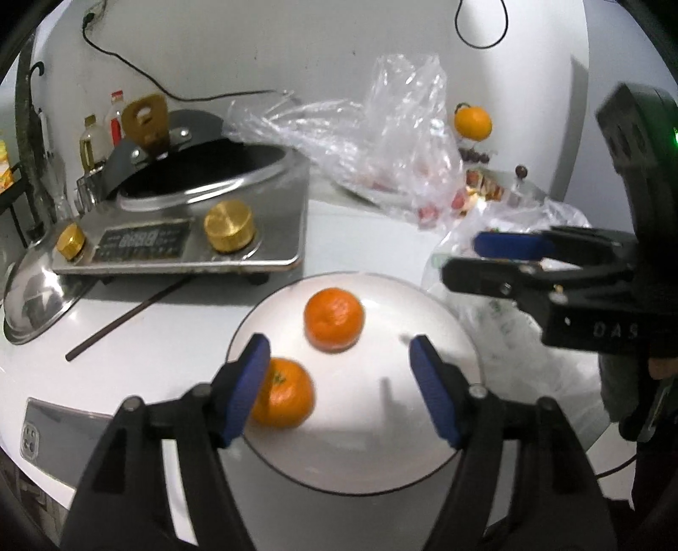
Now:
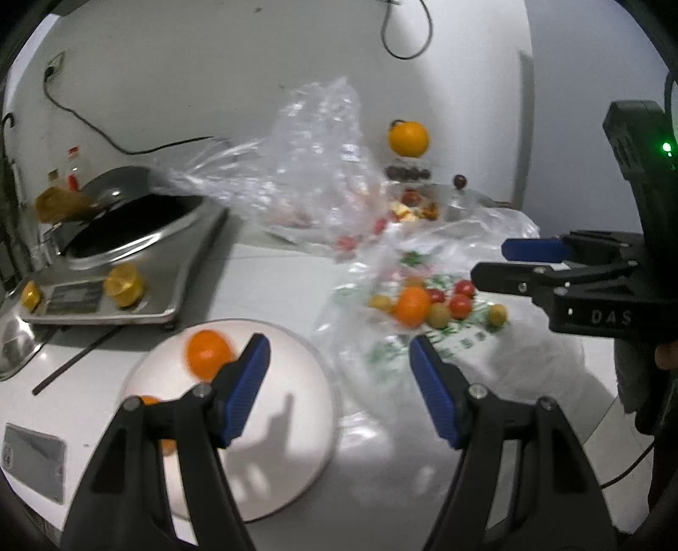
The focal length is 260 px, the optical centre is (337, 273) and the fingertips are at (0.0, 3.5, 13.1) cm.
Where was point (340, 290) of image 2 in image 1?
[437, 257]
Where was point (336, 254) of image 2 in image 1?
[421, 222]
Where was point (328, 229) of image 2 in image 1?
[414, 197]
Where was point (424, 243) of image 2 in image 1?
[502, 223]
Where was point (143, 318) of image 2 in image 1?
[254, 266]
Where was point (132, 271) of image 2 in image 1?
[245, 210]
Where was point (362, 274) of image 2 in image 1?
[455, 243]
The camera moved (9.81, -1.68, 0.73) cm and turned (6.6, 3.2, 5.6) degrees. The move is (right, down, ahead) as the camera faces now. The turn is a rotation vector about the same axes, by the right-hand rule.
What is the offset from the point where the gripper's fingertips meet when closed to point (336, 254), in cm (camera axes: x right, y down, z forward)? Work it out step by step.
Match in image 1: (421, 222)
Lens distortion: small
With the camera's turn undone = (421, 222) rotated by (-6.6, -3.2, -5.6) degrees = (400, 246)
Parallax in x = 400 − 336 = 64 px
Pixels from centre = 400 − 337 = 63 px
Depth = (focal length × move right − pixels from centre × move ahead) ÷ parallax = (260 × 9.81 − 63 × 0.73) ÷ 64 = (2550.6 − 45.99) ÷ 64 = 2504.61 ÷ 64 = 39.1 cm
Right of the camera = (x − centre x) × depth ÷ focal length = (336 − 337) × 39.1 ÷ 260 = -0.2 cm
Down from the camera = (y − centre y) × depth ÷ focal length = (254 − 273) × 39.1 ÷ 260 = -2.9 cm
From the fingertips = (right, down, depth) − fingertips = (-0.2, -2.9, 39.1) − (0.0, 3.5, 13.1) = (-0.2, -6.4, 26.0) cm
If I closed now, would that point be between the fingertips? no
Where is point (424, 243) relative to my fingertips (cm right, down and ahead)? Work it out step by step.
Match in image 1: (502, 223)
Lens distortion: too large to triangulate
Depth ≈ 31.4 cm
Right of the camera ≈ 11.1 cm
Down from the camera ≈ -3.9 cm
From the fingertips = (right, down, depth) − fingertips = (11.1, -3.9, 31.4) − (0.0, 3.5, 13.1) = (11.1, -7.4, 18.3) cm
If I closed now, would that point be between the fingertips? no
